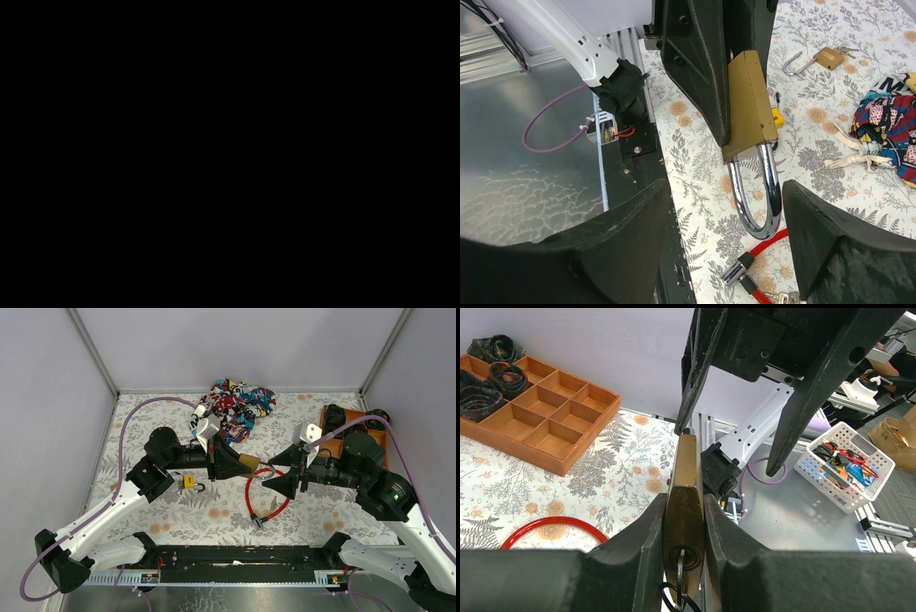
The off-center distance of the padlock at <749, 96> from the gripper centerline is 1.2 centimeters right.
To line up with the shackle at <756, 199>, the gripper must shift right.
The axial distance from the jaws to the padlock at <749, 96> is 3.3 centimeters.
